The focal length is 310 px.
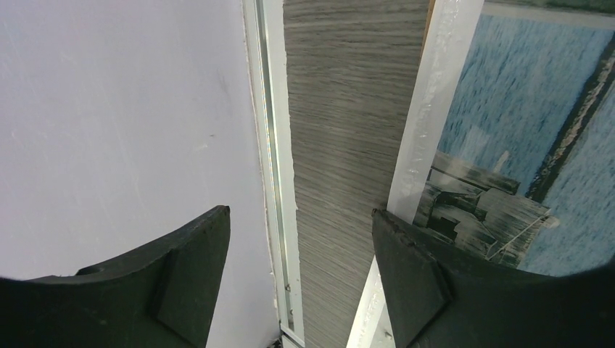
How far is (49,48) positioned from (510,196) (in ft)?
0.72

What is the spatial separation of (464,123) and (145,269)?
0.11 metres

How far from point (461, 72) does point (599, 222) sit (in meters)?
0.06

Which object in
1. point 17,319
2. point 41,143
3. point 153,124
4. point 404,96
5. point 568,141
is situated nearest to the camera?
point 17,319

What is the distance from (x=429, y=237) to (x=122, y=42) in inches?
7.64

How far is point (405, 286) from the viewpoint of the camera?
104 millimetres

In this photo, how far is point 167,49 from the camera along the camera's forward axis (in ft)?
0.66

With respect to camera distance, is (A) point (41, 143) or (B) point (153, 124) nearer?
(A) point (41, 143)

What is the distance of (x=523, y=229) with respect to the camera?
4.23 inches

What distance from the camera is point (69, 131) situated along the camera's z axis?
175 mm

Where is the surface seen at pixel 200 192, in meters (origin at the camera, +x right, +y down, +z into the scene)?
(-0.086, 0.013, 0.251)

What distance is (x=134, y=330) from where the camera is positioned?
66 millimetres

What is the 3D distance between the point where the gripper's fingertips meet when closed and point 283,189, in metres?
0.08

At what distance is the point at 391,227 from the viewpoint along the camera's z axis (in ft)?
0.39

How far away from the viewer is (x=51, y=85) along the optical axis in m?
0.16

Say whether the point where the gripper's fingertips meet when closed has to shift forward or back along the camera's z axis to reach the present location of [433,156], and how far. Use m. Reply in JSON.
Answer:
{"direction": "back", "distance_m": 0.029}

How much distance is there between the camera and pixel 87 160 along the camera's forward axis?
0.607 feet

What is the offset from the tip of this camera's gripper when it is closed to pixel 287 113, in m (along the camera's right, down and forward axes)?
(-0.009, -0.055, 0.035)

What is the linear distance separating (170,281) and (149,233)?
16.5 centimetres

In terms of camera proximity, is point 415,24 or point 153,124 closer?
point 415,24

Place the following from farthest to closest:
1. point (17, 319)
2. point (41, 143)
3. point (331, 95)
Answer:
point (41, 143)
point (331, 95)
point (17, 319)

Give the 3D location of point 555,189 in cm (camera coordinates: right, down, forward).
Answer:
(7.8, 0.4, 9.8)

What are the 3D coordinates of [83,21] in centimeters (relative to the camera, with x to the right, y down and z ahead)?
(-11.9, -8.2, 16.4)

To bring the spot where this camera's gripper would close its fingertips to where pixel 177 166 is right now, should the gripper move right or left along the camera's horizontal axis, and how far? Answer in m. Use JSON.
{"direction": "left", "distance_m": 0.093}

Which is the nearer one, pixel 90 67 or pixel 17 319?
pixel 17 319

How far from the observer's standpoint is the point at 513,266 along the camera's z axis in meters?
0.11

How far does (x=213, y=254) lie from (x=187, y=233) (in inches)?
0.79
